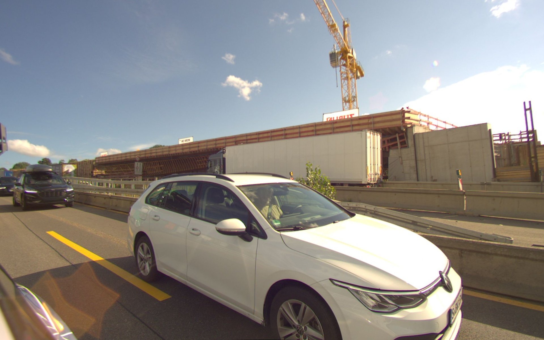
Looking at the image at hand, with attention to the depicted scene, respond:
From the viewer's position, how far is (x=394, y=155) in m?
18.6

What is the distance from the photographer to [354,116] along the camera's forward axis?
957 inches

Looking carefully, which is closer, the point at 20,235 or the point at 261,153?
the point at 20,235

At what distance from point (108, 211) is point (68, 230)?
4.16 meters

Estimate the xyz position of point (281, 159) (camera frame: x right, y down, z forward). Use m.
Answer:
(1.05, -0.70, 21.92)

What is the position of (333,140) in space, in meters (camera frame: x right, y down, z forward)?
(4.40, -1.82, 18.89)

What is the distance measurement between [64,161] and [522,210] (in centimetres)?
6710

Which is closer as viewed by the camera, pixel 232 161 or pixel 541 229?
pixel 541 229

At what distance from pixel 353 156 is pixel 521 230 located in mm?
11464

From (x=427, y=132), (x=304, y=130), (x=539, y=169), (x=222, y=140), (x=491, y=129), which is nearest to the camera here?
(x=539, y=169)

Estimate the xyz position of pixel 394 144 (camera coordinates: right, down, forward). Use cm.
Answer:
(839, -157, 1870)

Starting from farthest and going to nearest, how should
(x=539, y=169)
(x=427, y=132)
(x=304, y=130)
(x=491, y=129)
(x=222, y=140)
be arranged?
(x=222, y=140)
(x=304, y=130)
(x=427, y=132)
(x=491, y=129)
(x=539, y=169)

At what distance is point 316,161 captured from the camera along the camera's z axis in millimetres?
19768

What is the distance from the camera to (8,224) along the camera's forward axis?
8.84m

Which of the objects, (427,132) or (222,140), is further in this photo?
(222,140)

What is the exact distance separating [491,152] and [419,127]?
16.7 ft

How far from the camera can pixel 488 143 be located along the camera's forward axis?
63.1 feet

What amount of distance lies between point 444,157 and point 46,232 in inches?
917

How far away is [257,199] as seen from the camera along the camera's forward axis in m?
4.42

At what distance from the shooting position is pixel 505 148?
102 feet

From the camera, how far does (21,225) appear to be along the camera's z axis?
28.0ft

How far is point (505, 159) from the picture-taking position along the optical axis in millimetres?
30908

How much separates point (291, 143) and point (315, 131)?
6055 millimetres
